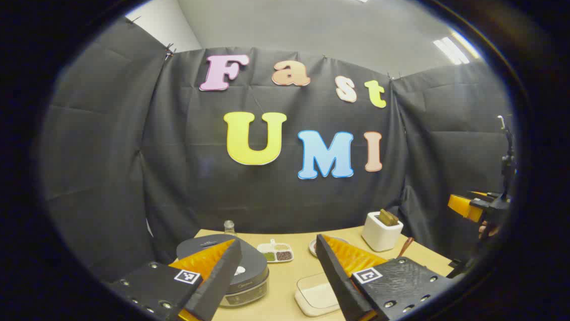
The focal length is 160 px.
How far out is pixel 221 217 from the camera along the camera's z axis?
0.869 metres

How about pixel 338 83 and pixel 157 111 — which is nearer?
pixel 157 111

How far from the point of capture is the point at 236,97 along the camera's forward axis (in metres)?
0.885

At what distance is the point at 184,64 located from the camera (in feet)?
2.570

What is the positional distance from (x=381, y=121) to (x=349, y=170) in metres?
0.529

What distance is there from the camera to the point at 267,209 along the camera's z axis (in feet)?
3.028

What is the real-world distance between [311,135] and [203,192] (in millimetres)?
766

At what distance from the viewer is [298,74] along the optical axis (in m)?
0.938

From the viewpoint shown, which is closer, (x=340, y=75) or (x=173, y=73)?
(x=173, y=73)

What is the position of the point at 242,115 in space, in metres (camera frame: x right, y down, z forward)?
(-0.246, -0.302, 0.884)

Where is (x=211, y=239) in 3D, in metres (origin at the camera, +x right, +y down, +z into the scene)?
(-0.249, 0.308, 0.449)

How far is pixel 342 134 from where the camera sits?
1.006 m

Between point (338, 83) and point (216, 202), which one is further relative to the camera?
point (338, 83)

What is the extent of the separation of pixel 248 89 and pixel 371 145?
0.944 metres

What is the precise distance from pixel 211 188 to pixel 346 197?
0.876 m

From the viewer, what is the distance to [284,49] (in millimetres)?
978

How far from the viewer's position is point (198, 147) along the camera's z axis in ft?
2.756

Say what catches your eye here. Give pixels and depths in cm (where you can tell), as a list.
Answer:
- chopstick holder (381, 230): 59.4 cm
- small bottle (229, 227): 62.3 cm
- shallow white tray (316, 294)
- dark grey rice cooker (251, 274): 31.6 cm
